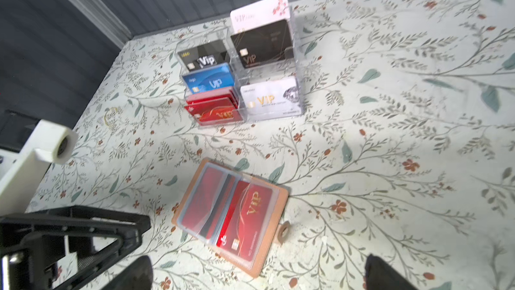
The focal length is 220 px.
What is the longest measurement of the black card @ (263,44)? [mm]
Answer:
~83 mm
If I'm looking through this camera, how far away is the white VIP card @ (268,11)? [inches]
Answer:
~11.8 in
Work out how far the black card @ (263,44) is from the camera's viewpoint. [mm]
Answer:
~317 mm
